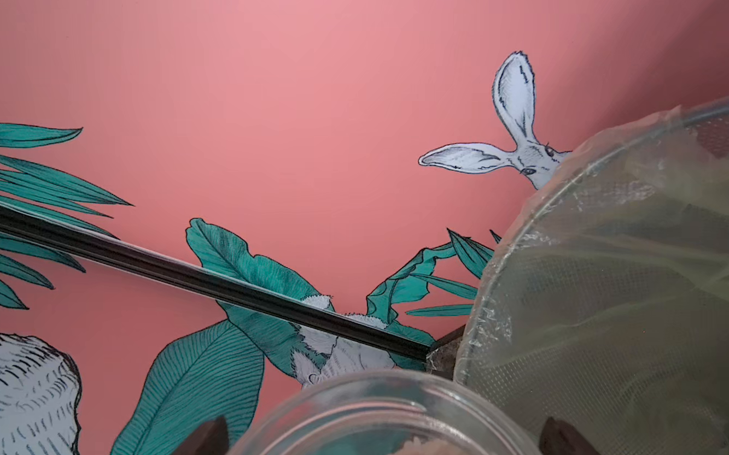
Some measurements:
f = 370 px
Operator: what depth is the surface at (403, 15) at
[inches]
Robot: 13.9
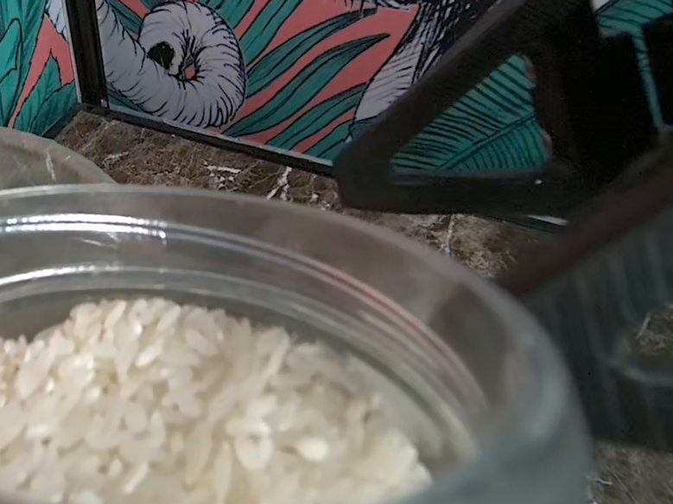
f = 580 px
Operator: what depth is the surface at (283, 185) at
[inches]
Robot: 26.6
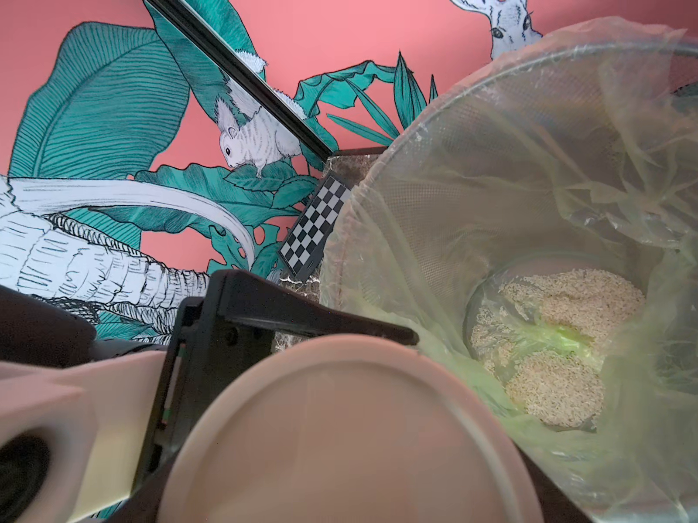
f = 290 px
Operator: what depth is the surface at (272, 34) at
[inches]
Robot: 21.5
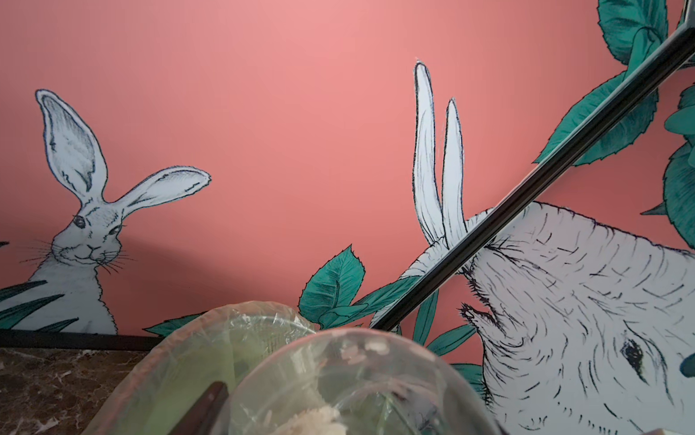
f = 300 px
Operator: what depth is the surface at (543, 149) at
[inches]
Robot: 26.3
